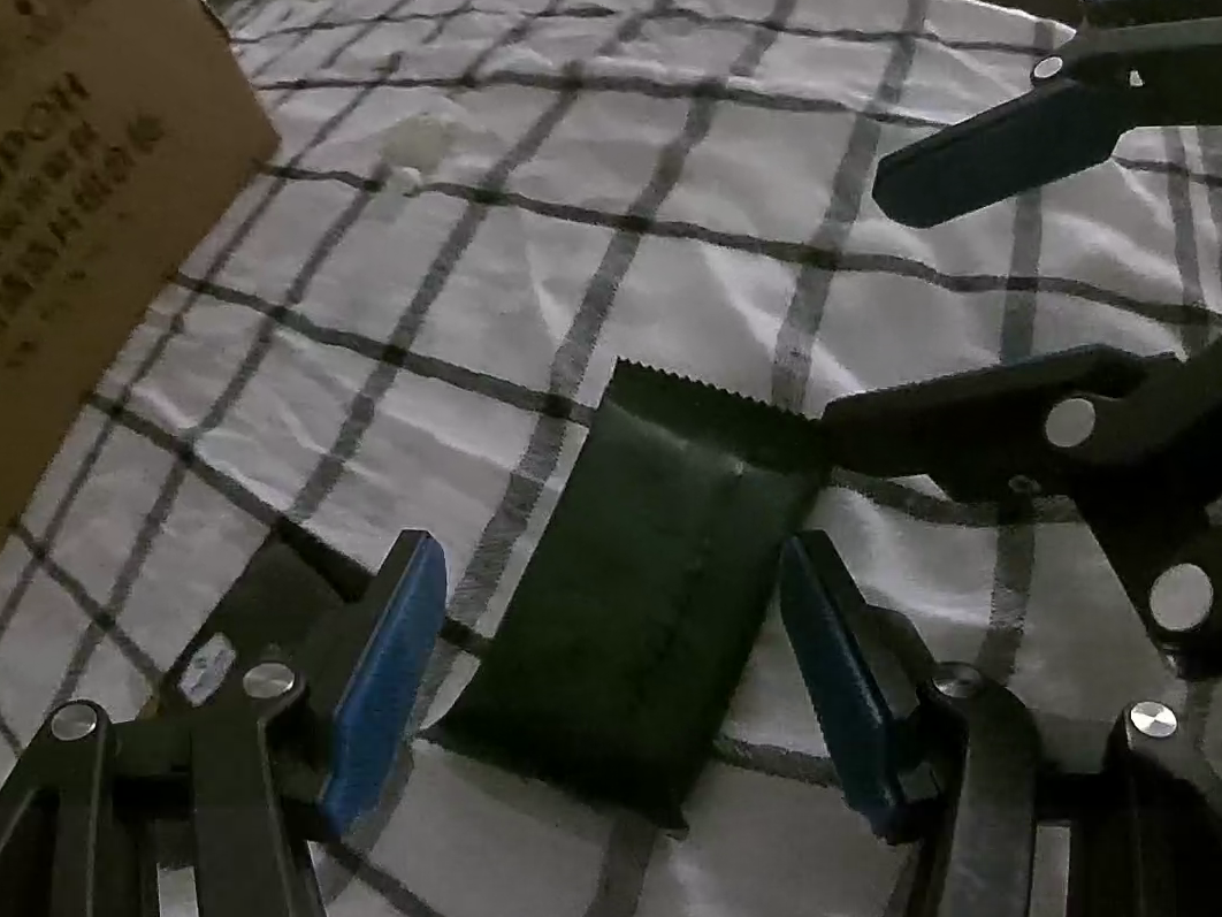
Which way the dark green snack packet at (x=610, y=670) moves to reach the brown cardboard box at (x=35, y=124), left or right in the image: left.
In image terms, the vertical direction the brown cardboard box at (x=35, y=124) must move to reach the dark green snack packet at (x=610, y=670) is down.
